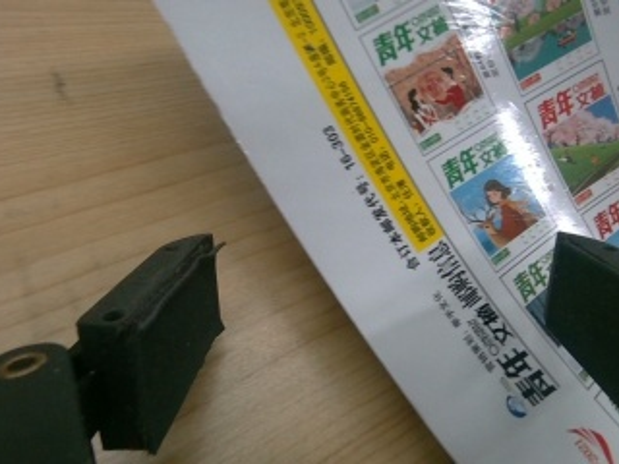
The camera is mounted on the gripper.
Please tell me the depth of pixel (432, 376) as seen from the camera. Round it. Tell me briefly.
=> About 10 centimetres.
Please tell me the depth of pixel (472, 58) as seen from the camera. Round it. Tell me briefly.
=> About 12 centimetres.
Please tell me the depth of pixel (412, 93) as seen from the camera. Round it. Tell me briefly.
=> About 12 centimetres.
